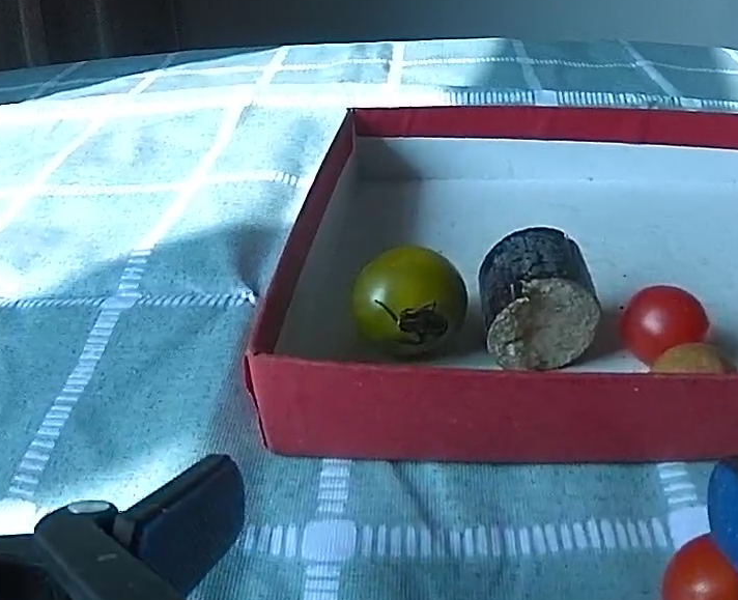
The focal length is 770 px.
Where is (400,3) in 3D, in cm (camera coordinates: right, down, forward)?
(4.0, -45.0, 111.8)

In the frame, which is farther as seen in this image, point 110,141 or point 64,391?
point 110,141

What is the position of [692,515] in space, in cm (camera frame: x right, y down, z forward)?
(8.1, 5.6, 17.9)

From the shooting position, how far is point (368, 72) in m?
0.505

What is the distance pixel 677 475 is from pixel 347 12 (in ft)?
3.557

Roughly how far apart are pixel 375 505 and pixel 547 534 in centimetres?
4.4

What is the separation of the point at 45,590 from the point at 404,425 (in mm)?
117

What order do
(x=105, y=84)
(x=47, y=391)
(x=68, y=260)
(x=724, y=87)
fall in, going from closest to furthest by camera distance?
(x=47, y=391) → (x=68, y=260) → (x=724, y=87) → (x=105, y=84)

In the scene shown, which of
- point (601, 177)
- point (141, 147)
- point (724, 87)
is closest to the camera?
point (601, 177)

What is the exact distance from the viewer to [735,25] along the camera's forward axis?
965 mm

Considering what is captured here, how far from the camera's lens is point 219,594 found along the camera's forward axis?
6.65 inches

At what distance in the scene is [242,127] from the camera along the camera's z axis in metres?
0.420

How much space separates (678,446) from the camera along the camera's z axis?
0.189 meters

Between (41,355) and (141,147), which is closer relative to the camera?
(41,355)

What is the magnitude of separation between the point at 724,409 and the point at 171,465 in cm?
14.5

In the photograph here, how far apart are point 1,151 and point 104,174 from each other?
0.319ft

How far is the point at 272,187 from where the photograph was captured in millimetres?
352

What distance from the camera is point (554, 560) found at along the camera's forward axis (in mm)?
172

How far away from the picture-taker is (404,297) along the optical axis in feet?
0.731

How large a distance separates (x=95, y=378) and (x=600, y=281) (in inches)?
6.97

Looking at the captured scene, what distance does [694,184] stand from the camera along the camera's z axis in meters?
0.330

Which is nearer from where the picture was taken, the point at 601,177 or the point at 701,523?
the point at 701,523

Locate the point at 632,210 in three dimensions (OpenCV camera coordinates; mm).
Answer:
(111, -38, 313)
